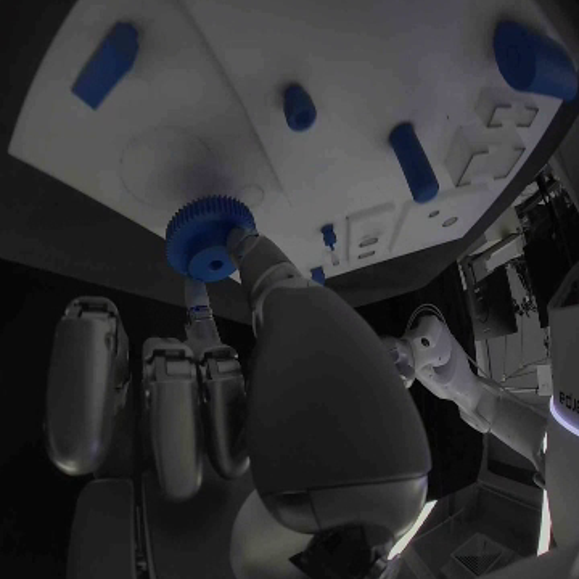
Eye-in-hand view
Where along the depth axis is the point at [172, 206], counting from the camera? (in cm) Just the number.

14

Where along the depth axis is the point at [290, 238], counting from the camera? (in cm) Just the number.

23

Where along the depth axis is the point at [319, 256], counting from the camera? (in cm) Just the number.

29

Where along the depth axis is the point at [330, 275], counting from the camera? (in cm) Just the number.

37

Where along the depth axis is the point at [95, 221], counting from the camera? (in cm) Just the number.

12

